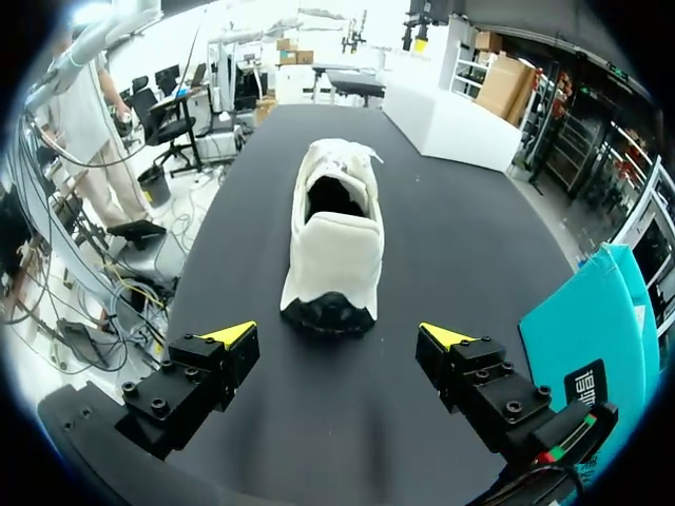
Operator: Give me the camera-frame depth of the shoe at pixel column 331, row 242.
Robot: It's 127 mm away.
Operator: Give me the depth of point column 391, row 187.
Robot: It's 358 mm away.
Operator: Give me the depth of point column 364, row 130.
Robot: It's 530 mm away.
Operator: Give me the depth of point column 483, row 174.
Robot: It's 459 mm away.
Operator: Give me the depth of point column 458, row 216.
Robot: It's 328 mm away.
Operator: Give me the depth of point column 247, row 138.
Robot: It's 1846 mm away.
